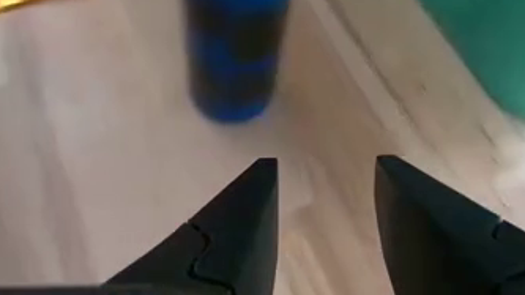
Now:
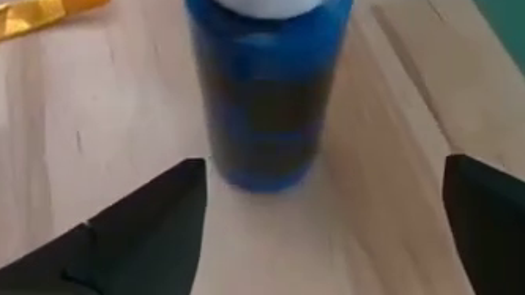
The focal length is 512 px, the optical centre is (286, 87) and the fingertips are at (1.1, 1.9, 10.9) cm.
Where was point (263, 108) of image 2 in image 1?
[236, 38]
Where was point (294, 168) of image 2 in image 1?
[257, 99]
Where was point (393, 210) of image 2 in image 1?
[338, 130]
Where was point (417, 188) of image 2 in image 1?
[356, 113]
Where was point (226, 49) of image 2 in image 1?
out of view
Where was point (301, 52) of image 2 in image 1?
out of view
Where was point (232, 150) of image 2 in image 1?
[209, 84]
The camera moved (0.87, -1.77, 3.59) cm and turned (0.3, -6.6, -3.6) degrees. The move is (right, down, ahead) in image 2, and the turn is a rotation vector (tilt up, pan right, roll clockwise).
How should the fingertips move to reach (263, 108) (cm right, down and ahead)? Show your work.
Same point in image 1: (236, 38)
Lens distortion: small
With the camera's turn undone = (236, 38) rotated by (-0.3, 6.6, 3.6) degrees = (298, 40)
Disparity in y = 40 - 108 = -68 px
Pixels from centre = 40 - 87 = -47 px
Depth = (focal length · move down - pixels from centre · move ahead) / disparity = (512 · (-1.77) - (-47) · 3.59) / (-68) = (-906.24 - (-168.73)) / (-68) = -737.51 / (-68) = 10.8 cm
Right of the camera = (x - centre x) · depth / focal length = (263 - 286) · 10.8 / 512 = -0.5 cm
Down from the camera = (y - centre y) · depth / focal length = (108 - 87) · 10.8 / 512 = 0.4 cm
Offset = (right, down, depth) - fingertips = (-0.5, 0.4, 10.8) - (1.1, 1.9, 10.9) = (-1.6, -1.5, -0.1) cm
If I closed now, would that point be between the fingertips? maybe
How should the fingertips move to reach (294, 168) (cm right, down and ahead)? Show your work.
Same point in image 1: (257, 99)
Lens distortion: small
With the camera's turn undone = (257, 99) rotated by (-0.3, 6.6, 3.6) degrees = (315, 102)
Disparity in y = 102 - 168 = -66 px
Pixels from centre = 102 - 87 = 15 px
Depth = (focal length · move down - pixels from centre · move ahead) / disparity = (512 · (-1.77) - 15 · 3.59) / (-66) = (-906.24 - 53.85) / (-66) = -960.09 / (-66) = 14.5 cm
Right of the camera = (x - centre x) · depth / focal length = (294 - 286) · 14.5 / 512 = 0.2 cm
Down from the camera = (y - centre y) · depth / focal length = (168 - 87) · 14.5 / 512 = 2.3 cm
Offset = (right, down, depth) - fingertips = (0.2, 2.3, 14.5) - (1.1, 1.9, 10.9) = (-0.9, 0.4, 3.6) cm
If I closed now, would that point be between the fingertips? no
